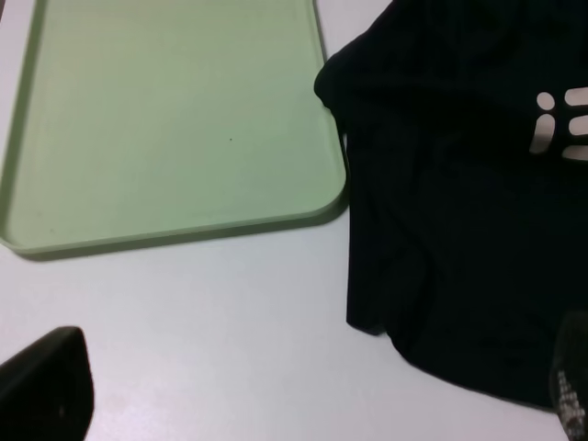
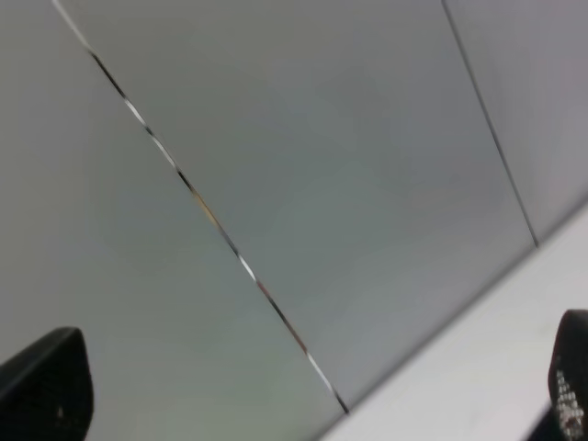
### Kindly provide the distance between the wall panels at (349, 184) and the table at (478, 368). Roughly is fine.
about 26 centimeters

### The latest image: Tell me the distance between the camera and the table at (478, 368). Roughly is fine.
about 63 centimeters

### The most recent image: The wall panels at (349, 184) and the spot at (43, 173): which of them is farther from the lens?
the wall panels at (349, 184)

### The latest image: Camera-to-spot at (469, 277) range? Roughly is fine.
about 71 centimeters

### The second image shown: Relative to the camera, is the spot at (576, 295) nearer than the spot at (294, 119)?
no

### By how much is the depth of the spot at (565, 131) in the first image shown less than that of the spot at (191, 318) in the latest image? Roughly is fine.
12 centimeters

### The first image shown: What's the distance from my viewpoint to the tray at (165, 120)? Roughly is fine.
about 47 centimeters

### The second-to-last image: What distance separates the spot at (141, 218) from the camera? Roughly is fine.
about 42 centimeters

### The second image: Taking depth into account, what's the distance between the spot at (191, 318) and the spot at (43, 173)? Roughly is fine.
about 19 centimeters

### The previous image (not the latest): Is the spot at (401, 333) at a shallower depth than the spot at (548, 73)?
yes

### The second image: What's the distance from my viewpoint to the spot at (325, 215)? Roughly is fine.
about 57 centimeters

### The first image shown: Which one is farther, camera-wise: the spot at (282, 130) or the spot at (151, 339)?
the spot at (282, 130)

